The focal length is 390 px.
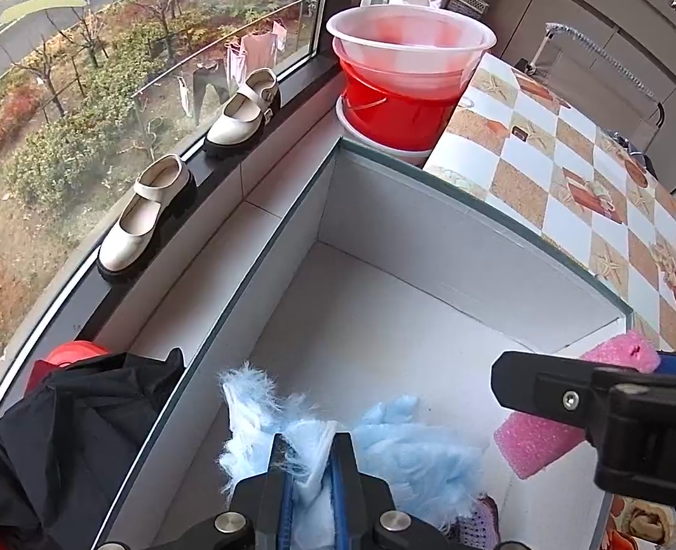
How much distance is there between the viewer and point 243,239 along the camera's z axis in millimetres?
917

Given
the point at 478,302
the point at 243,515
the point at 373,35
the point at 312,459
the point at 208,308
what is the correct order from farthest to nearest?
the point at 373,35 → the point at 208,308 → the point at 478,302 → the point at 312,459 → the point at 243,515

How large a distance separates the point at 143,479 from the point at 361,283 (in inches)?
7.47

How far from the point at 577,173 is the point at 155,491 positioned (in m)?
0.524

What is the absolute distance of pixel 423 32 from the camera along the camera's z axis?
932 millimetres

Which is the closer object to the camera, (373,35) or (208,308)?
(208,308)

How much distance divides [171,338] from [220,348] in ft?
2.272

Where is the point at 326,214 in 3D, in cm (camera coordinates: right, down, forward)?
(-0.7, -4.0, 25.5)

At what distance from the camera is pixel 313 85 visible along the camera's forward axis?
998 mm

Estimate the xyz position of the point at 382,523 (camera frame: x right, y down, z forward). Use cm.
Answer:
(1.0, 5.2, 7.0)

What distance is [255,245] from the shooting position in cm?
91.6

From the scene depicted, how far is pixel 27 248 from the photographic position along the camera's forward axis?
58.5cm

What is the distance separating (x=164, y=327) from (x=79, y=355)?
0.360 m

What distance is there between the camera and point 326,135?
1.130 metres

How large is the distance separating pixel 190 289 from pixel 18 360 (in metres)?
0.409

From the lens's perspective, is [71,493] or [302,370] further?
[71,493]

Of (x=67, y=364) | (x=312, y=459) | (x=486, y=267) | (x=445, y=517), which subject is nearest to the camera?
(x=312, y=459)

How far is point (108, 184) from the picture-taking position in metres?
0.714

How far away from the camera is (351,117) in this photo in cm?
99.3

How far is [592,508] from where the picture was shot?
0.140 m

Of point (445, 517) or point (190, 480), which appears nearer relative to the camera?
point (445, 517)

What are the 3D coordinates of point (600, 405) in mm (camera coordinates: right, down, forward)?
(62, 27, 72)

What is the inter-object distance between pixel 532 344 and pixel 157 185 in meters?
0.631
